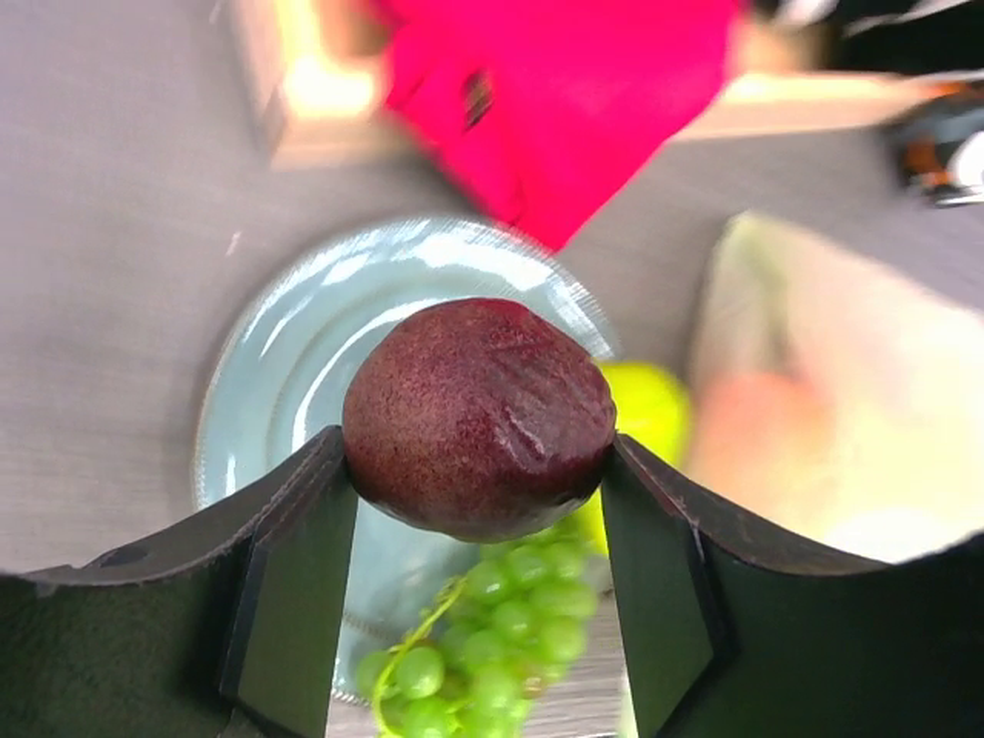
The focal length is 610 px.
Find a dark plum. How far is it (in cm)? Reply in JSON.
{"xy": [477, 412], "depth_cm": 11.6}
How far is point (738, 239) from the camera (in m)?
0.398
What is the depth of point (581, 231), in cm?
33.6
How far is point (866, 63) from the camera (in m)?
0.413
